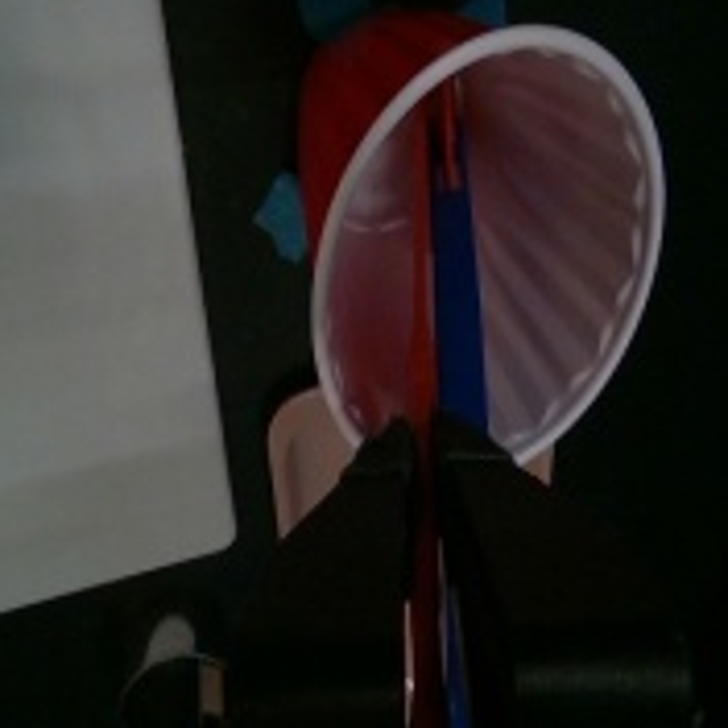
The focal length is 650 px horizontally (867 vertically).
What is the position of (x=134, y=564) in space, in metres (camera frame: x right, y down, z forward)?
(-0.115, 0.075, 0.325)

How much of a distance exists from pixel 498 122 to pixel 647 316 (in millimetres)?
155

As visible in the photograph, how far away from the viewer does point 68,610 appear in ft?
1.07

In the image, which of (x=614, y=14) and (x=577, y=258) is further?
(x=614, y=14)

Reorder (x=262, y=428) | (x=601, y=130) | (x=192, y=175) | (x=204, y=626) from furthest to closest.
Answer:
(x=204, y=626) > (x=262, y=428) > (x=192, y=175) > (x=601, y=130)

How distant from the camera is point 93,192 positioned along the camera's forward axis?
0.25m

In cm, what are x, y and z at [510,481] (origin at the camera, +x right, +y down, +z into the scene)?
(2.4, 1.4, 10.3)

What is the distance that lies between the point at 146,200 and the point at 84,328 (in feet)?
0.16

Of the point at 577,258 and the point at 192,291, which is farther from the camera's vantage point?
the point at 192,291

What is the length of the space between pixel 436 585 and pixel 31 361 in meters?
0.22

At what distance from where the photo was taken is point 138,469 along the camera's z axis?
30.3 centimetres

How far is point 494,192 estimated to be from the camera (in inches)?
10.25

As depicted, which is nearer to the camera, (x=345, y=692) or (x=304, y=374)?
(x=345, y=692)

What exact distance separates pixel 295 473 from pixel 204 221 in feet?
0.36

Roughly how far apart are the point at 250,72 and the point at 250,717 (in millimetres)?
208

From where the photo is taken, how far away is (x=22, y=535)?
0.988 feet

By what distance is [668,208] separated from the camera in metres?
0.33

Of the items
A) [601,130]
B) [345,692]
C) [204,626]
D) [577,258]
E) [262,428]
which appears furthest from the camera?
[204,626]

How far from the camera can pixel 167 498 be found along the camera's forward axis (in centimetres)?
31.4

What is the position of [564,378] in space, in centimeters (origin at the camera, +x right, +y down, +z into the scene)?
(7.0, 0.4, 22.2)

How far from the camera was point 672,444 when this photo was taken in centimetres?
40.4

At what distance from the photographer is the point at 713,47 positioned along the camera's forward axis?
0.959 feet

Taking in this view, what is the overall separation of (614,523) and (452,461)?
1.153 feet
